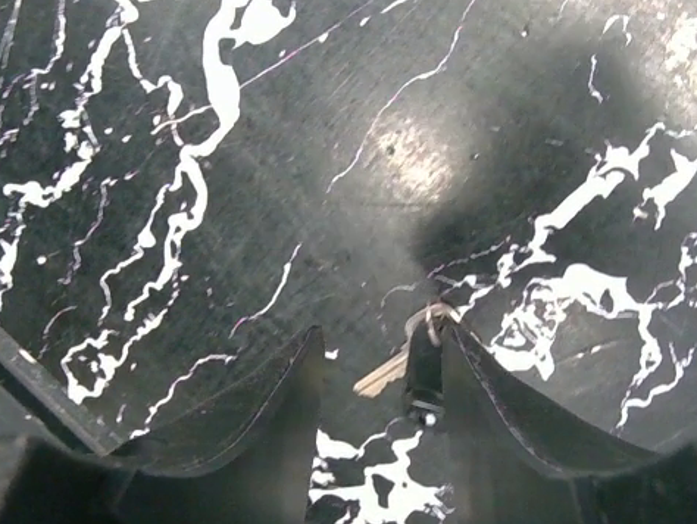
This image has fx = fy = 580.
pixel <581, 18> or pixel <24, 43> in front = pixel <581, 18>
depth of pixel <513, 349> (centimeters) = 19.2
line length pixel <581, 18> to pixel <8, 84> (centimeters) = 21.4
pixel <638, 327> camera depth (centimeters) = 17.5
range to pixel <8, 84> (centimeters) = 23.5
